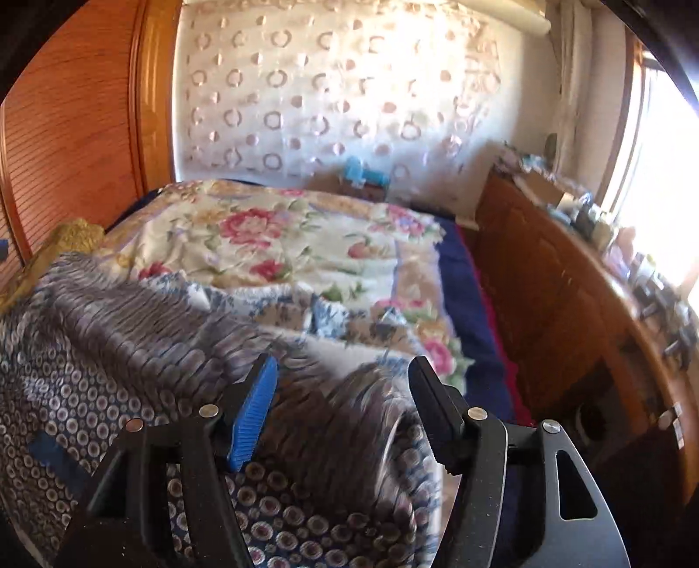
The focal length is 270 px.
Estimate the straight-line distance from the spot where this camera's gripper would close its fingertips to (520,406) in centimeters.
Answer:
62.8

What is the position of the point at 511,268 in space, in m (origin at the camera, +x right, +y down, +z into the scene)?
(0.968, -0.117, 1.322)

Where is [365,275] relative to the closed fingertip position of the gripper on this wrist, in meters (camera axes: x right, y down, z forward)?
(0.065, -0.077, 0.682)

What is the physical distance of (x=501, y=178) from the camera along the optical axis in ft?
4.866

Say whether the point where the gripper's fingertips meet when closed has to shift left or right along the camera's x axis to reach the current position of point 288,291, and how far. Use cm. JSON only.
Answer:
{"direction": "left", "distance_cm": 13.8}

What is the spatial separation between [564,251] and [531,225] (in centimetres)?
31.5

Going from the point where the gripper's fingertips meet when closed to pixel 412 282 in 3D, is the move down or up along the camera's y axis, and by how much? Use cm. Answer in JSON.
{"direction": "up", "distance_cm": 5.9}

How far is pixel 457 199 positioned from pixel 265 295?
5.570ft

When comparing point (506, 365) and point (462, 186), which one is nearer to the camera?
point (506, 365)

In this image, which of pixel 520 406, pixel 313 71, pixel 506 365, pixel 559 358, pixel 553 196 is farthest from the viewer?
pixel 313 71

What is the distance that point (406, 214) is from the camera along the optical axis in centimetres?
119.1

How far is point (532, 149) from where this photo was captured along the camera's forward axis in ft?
4.708

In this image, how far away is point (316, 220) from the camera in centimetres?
104.5

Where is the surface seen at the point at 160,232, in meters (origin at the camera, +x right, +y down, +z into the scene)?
(-0.705, -0.220, 0.846)

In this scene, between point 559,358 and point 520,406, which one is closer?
point 520,406

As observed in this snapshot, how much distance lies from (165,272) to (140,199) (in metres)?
0.648

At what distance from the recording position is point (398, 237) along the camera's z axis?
1.028 metres

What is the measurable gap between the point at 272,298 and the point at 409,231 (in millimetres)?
681

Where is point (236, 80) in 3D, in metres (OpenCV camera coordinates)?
(-0.743, -1.457, 1.337)

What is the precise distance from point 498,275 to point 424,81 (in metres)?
1.338

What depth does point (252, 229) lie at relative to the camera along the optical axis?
949 mm

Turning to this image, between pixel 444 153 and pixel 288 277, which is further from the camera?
pixel 444 153

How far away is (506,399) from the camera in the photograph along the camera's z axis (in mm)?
524

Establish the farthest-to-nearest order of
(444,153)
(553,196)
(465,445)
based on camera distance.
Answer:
(444,153) → (553,196) → (465,445)

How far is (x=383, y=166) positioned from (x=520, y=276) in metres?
1.147

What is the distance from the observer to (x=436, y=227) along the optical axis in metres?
1.156

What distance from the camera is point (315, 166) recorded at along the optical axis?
177.0 cm
